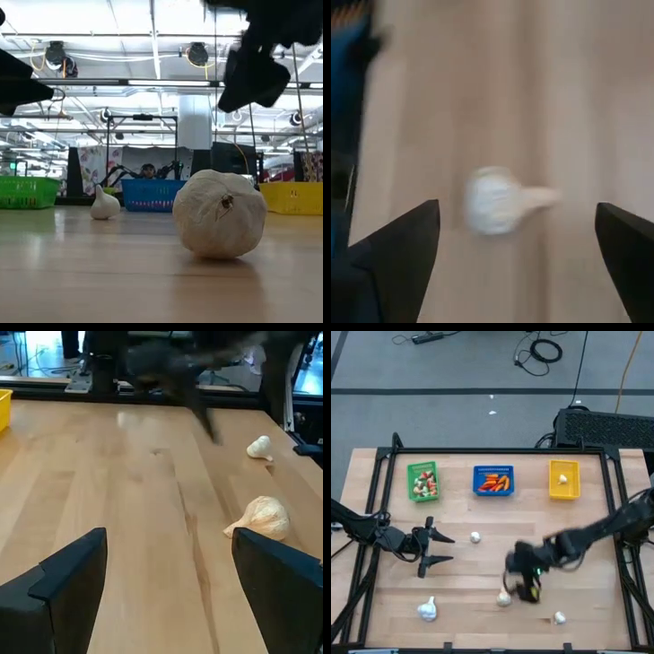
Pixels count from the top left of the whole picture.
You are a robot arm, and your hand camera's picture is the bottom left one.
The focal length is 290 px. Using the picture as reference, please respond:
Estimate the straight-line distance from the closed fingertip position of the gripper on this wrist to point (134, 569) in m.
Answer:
0.170

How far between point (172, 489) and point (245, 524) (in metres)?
0.111

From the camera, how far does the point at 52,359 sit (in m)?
3.704

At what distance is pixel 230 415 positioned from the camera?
0.630 metres

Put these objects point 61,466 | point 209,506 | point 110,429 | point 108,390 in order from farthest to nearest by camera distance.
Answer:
point 108,390 → point 110,429 → point 61,466 → point 209,506

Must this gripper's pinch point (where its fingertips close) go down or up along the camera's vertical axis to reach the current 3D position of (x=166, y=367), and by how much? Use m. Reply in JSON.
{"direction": "up", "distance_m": 0.129}

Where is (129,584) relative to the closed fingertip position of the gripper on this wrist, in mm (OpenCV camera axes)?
(-32, 61, 145)

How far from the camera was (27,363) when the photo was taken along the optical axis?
3.468 m

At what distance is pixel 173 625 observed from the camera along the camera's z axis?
0.229 m

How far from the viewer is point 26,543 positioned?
28.2cm

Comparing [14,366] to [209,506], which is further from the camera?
[14,366]

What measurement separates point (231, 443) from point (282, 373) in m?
0.254

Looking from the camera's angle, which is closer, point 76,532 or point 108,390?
point 76,532

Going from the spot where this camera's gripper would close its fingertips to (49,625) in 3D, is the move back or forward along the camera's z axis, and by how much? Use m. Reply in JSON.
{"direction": "back", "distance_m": 0.054}

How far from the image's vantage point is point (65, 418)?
0.544 m

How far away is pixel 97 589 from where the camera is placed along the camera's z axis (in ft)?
0.295

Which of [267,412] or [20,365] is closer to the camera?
[267,412]

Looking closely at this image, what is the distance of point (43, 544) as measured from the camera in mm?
283

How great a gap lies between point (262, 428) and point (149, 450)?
252 mm

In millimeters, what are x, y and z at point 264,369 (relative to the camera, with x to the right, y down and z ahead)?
(91, -110, 266)

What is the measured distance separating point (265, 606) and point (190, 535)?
228 millimetres

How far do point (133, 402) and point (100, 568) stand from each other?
0.585 metres

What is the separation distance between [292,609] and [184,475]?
34.4cm

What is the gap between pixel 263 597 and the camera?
87 mm

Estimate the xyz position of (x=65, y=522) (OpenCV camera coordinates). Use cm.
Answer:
(-10.5, 3.3, 31.2)

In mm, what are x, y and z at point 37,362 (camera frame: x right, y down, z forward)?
(-1583, -1650, 3605)

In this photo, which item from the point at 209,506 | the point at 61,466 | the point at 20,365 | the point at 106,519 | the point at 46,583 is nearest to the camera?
the point at 46,583
